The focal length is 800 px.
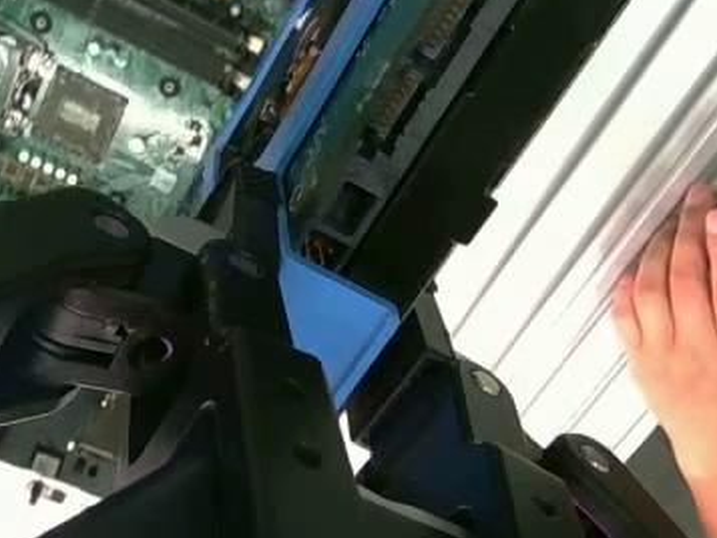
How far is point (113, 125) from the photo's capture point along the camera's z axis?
1.432 ft

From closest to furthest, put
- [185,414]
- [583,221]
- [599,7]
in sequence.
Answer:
[185,414]
[599,7]
[583,221]

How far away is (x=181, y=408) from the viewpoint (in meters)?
0.098

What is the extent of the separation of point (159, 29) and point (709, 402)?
0.406 metres

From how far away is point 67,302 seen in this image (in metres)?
0.097

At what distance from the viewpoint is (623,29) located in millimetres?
473

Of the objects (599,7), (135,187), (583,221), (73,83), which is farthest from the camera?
(583,221)

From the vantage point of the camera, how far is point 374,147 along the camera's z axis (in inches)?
5.08

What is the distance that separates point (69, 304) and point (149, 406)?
0.060 ft

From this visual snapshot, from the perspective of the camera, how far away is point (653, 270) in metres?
0.513

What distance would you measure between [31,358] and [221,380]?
0.029 meters

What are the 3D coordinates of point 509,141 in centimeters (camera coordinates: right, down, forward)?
(2.3, -2.0, 12.7)

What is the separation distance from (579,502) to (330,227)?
5.6 centimetres

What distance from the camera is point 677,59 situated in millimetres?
484

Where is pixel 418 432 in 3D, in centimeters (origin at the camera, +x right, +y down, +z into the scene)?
(0.9, 2.5, 12.5)

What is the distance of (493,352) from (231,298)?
1.541 feet

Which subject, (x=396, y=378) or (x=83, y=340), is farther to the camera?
(x=396, y=378)

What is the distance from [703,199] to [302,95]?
40.5 cm

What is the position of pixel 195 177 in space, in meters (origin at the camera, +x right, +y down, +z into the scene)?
(-0.093, -0.052, 0.450)

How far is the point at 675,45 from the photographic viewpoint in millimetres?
481

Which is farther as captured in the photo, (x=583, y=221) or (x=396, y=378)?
(x=583, y=221)

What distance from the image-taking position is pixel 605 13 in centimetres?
12.0

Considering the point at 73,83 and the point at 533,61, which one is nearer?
the point at 533,61
